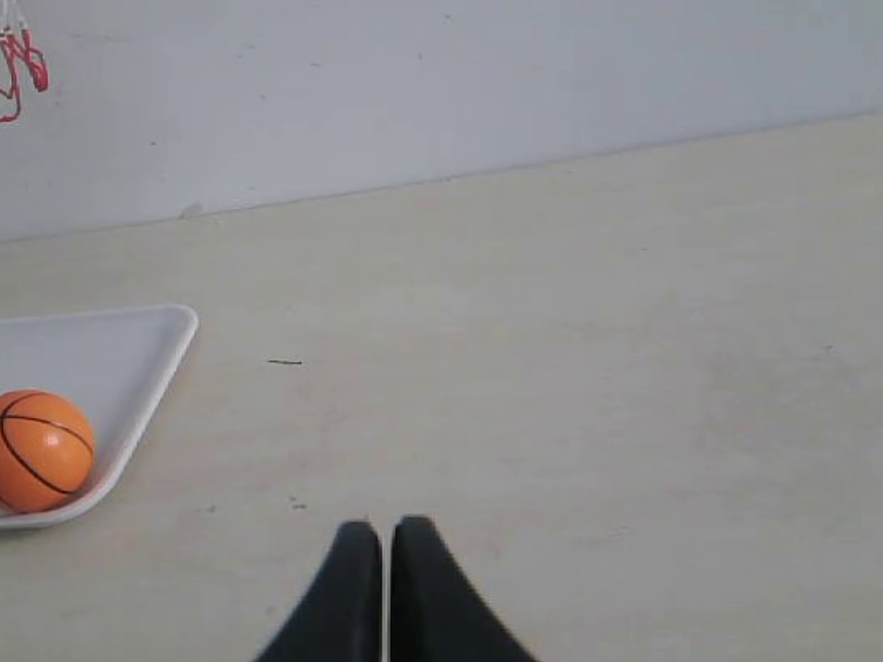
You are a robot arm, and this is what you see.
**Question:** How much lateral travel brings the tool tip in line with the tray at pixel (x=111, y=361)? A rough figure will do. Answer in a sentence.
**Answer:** The TCP must translate sideways to align with the tray at pixel (x=111, y=361), by 7 in to the left.

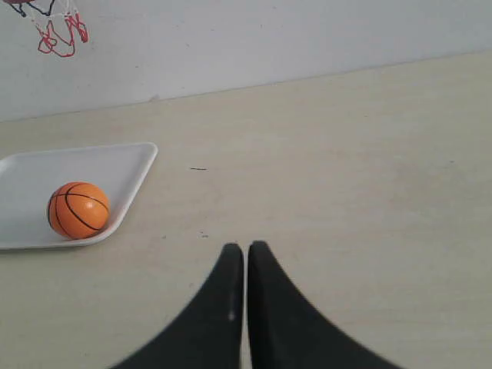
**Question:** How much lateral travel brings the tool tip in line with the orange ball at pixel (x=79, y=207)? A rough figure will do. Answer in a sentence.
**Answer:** The TCP must translate sideways to align with the orange ball at pixel (x=79, y=207), by 6 in to the left.

